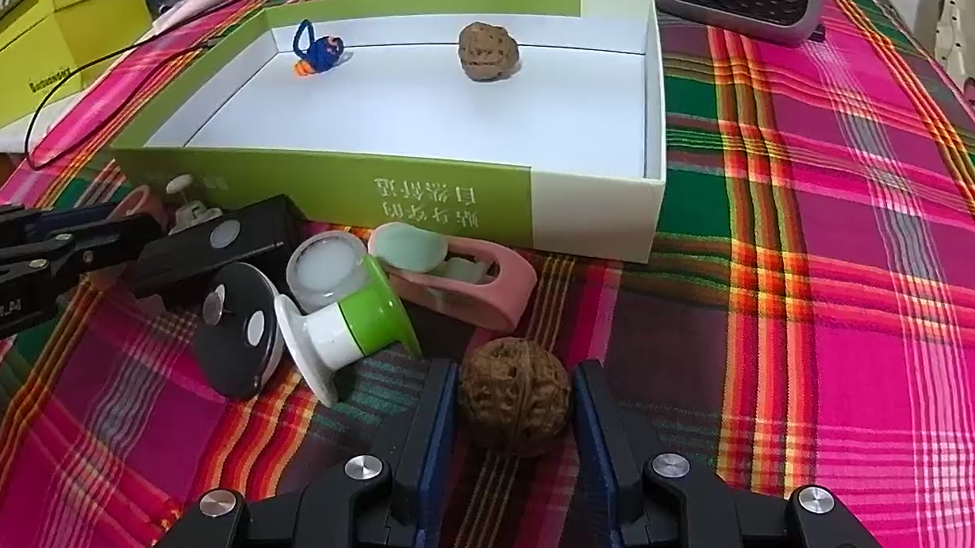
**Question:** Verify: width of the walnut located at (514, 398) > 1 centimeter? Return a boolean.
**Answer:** True

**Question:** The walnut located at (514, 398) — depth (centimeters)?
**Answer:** 10.6

